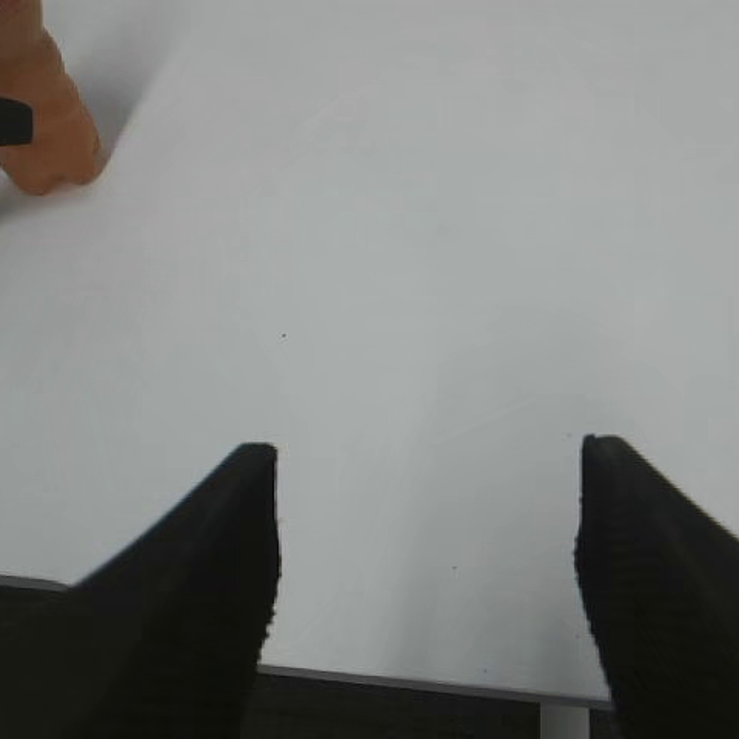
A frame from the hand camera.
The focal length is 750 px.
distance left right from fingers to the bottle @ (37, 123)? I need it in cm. 21.2 centimeters left
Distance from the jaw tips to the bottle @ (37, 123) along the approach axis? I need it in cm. 34.0 centimeters
